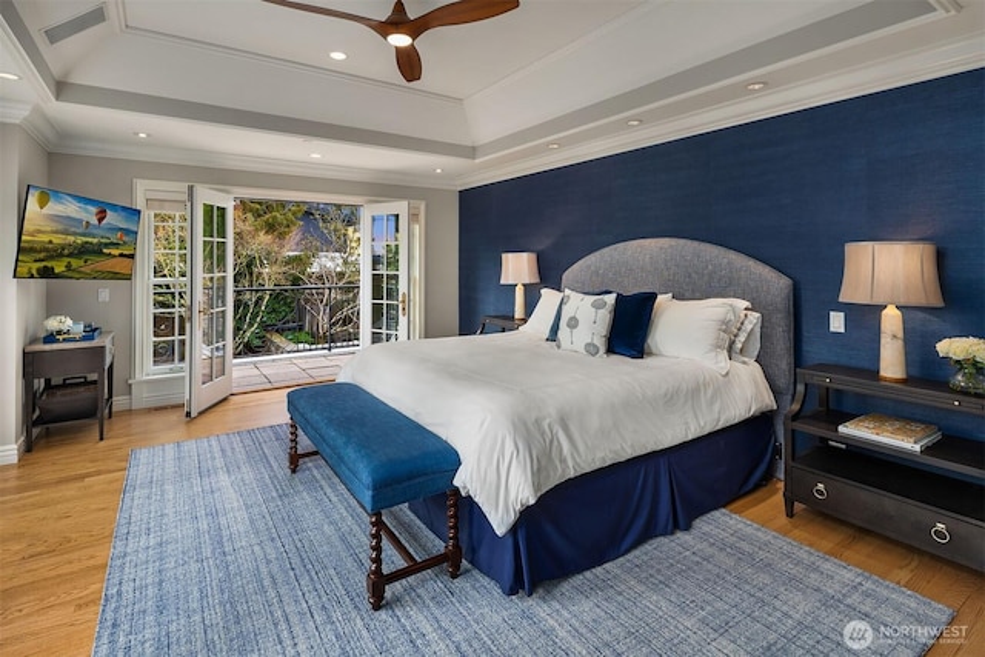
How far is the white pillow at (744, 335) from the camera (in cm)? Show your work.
Edges: (751, 310), (745, 358)
Real size: about 31.3 cm
Size in the image = sqrt((751 - 745)^2 + (358 - 310)^2) = 48 px
Focal length: about 520 px
Depth = focal length * real size / size in the image = 520 * 31.3 / 48 = 339.1 cm
